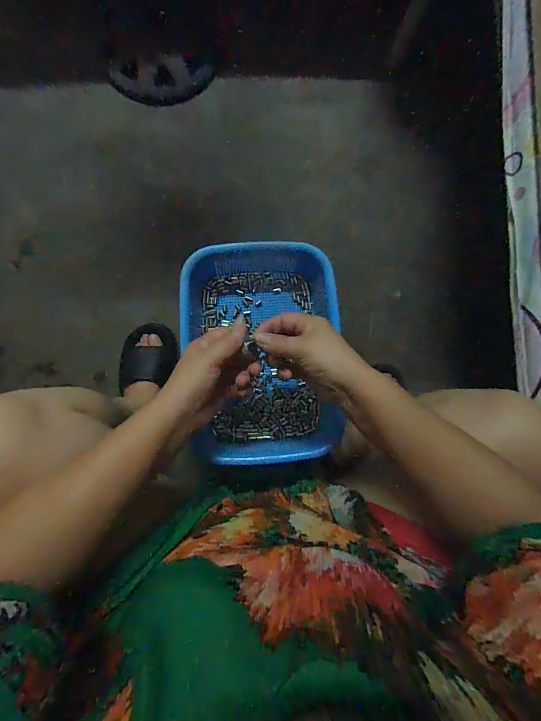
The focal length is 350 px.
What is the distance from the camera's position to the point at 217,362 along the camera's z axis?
0.364 m

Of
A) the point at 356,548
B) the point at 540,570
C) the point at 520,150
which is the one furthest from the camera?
the point at 520,150

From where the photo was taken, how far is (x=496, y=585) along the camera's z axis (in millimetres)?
278

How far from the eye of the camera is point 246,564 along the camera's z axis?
1.139 ft

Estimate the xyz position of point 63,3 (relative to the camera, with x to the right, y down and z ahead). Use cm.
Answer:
(-41.0, -71.0, 67.3)

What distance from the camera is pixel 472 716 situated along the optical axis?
197 millimetres

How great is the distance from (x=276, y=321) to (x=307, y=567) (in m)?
0.244

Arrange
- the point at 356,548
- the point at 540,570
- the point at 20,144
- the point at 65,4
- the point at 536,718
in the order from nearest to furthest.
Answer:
the point at 536,718
the point at 540,570
the point at 356,548
the point at 65,4
the point at 20,144

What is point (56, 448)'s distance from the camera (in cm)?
33.8

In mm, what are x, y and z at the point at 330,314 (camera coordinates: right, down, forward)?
(80, -63, 481)

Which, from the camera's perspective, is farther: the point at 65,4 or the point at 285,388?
the point at 65,4

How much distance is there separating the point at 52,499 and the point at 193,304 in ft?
0.992

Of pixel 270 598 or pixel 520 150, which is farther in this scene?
pixel 520 150

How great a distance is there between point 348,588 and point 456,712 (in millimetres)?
89

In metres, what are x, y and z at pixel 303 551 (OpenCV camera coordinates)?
(0.031, 0.185, 0.349)

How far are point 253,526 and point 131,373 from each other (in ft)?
1.433

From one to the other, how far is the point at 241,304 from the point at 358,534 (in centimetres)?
33.8

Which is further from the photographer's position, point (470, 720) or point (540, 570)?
point (540, 570)

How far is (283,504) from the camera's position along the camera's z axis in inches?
18.08

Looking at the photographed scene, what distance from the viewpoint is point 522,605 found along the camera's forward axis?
0.253 metres

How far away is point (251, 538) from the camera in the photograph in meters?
0.396

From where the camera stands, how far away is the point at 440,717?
0.645 ft

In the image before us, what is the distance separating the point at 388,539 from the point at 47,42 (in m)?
1.129
